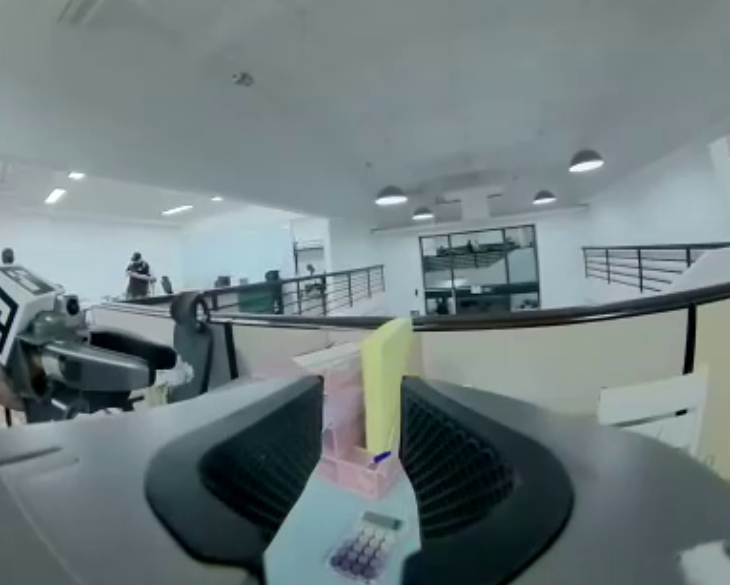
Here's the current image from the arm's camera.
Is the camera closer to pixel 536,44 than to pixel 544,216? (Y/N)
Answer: Y
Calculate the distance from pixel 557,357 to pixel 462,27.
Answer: 3.28 meters
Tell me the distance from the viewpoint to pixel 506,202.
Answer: 6.86 meters
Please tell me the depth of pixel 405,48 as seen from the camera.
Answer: 2.48 meters
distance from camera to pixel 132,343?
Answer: 0.26 meters
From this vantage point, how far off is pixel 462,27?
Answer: 2.15 meters
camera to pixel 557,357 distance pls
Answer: 0.84 meters
